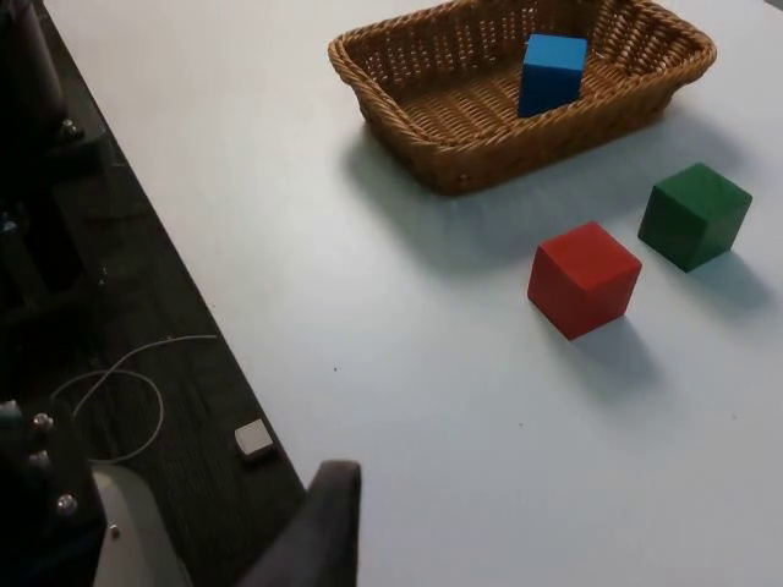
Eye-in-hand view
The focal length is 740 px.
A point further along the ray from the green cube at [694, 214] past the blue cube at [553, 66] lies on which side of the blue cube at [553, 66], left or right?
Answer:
Left
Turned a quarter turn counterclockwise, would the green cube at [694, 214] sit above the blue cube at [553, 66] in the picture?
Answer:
Yes
